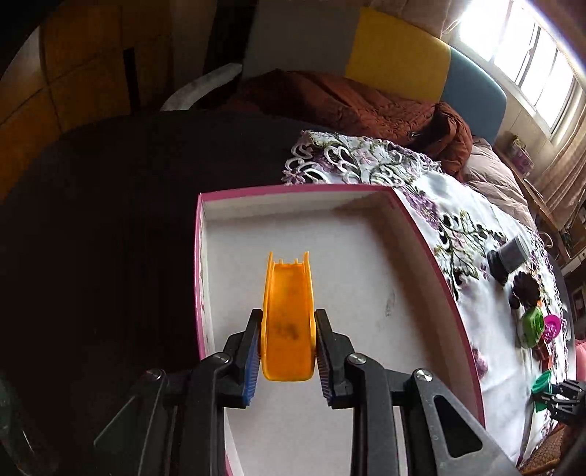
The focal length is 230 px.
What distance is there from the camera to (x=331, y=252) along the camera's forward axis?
0.624ft

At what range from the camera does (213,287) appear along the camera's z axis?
160 millimetres

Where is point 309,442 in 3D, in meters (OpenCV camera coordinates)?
(0.014, 0.123, 0.110)

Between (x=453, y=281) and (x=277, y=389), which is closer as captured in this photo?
(x=277, y=389)

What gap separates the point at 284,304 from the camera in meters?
0.115

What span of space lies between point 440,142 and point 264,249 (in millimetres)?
605

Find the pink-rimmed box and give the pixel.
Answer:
(403, 244)

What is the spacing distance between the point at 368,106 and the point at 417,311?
592 mm

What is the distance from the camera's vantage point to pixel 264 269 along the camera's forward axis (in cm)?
17.4

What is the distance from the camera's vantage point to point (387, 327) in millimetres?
160

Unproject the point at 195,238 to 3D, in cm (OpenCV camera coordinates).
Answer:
(-6.4, -1.2, 14.6)

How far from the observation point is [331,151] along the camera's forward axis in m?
0.257

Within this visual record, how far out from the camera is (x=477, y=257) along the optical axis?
22.2 cm

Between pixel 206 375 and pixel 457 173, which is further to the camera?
pixel 457 173

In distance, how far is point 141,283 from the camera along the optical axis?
0.510 feet

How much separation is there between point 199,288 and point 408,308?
0.546ft

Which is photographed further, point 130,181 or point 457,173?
point 457,173

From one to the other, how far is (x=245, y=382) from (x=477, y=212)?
430 mm
